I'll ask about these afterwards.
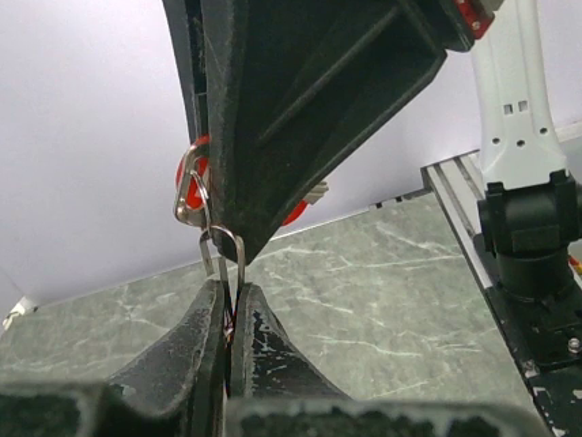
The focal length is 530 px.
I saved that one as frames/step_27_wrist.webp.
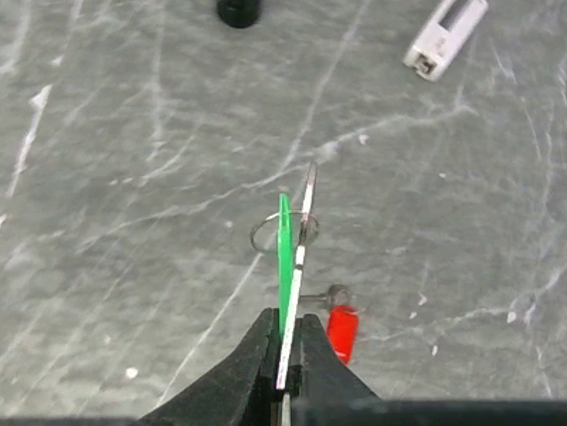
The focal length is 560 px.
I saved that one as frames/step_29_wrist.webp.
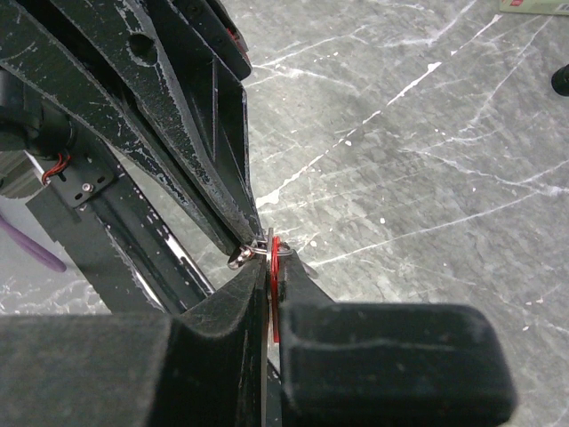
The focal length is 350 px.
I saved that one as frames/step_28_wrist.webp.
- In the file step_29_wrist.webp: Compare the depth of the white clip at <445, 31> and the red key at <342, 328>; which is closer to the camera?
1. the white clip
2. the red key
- 2. the red key
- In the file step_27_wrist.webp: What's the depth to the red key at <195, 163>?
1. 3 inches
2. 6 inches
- 2. 6 inches
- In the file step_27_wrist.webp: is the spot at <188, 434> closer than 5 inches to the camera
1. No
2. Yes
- 2. Yes
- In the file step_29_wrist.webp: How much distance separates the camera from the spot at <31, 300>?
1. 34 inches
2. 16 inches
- 2. 16 inches
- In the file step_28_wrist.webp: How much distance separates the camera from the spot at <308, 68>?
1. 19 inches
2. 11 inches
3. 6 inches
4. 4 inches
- 1. 19 inches
